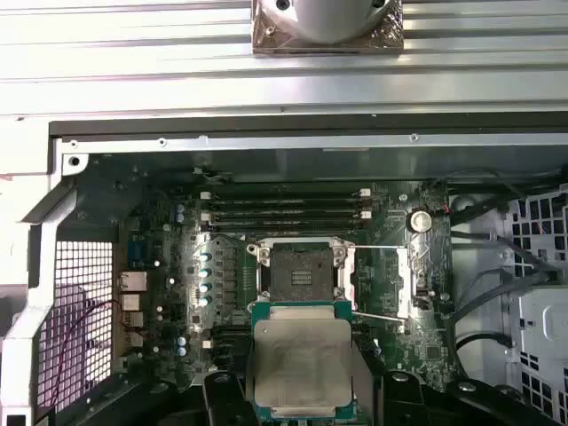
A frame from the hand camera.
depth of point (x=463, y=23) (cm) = 37.2
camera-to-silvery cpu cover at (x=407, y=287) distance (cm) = 32.9
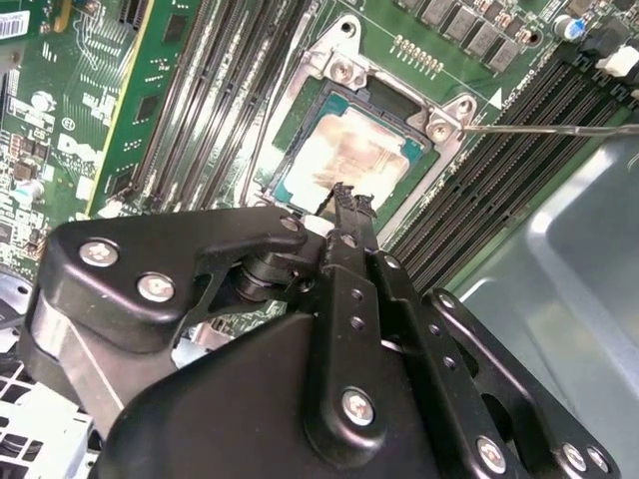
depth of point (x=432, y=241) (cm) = 19.4
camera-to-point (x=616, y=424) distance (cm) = 12.4
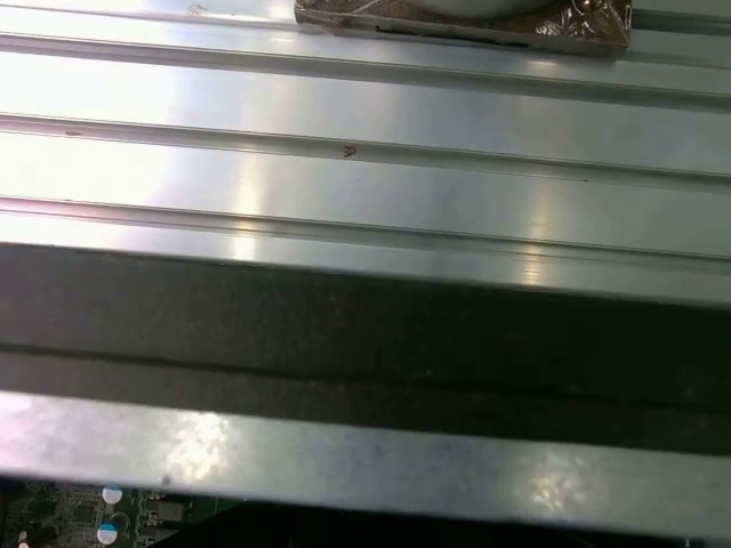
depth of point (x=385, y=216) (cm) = 21.7
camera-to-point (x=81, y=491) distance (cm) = 18.0
